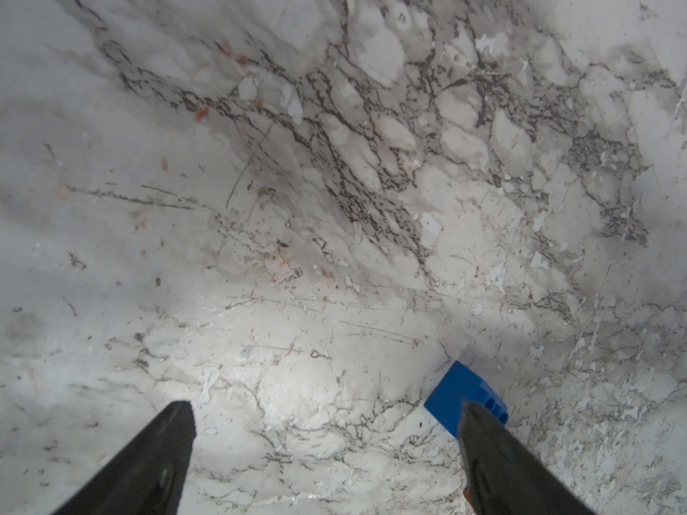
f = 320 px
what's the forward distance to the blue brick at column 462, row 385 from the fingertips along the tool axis 0.065 m
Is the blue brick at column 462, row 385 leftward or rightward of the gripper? right
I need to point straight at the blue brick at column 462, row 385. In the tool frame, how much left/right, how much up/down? 0.080 m to the right / 0.067 m down
